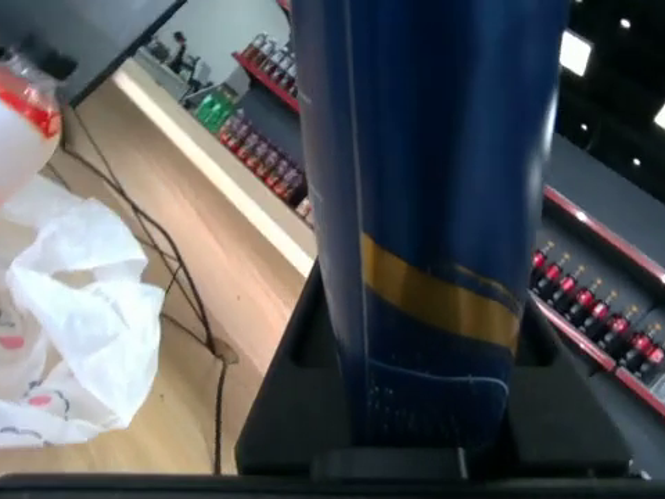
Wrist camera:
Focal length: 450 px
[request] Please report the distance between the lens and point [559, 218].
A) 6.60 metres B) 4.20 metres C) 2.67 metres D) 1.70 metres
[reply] D) 1.70 metres
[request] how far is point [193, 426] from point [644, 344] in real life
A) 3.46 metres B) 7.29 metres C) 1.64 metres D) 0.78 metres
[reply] C) 1.64 metres
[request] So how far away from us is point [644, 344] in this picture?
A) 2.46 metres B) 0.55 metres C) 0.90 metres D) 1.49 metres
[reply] D) 1.49 metres
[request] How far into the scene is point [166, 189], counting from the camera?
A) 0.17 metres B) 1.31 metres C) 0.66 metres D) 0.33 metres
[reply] C) 0.66 metres
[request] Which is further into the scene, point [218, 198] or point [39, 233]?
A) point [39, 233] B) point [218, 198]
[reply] B) point [218, 198]
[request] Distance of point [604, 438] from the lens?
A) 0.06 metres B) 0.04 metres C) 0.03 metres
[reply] A) 0.06 metres
